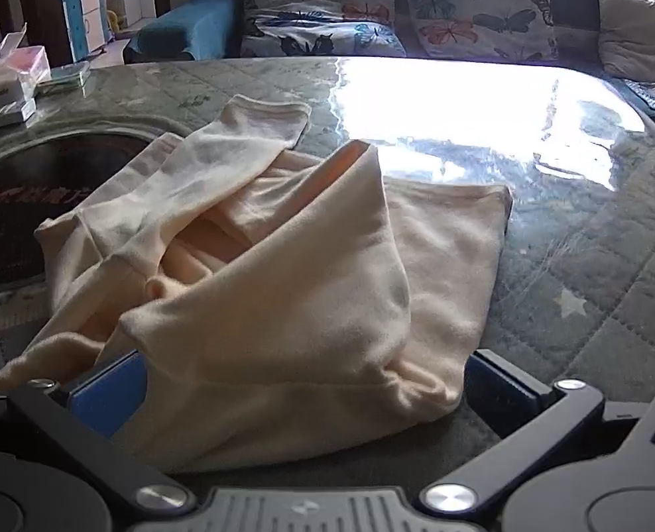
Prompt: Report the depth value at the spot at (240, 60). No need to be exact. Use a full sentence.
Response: The distance from the camera to the spot at (240, 60) is 59 centimeters.

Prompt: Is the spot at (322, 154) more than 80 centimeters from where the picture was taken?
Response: No.

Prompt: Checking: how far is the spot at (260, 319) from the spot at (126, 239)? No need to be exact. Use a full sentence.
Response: The vector from the spot at (260, 319) to the spot at (126, 239) has a length of 12 centimeters.

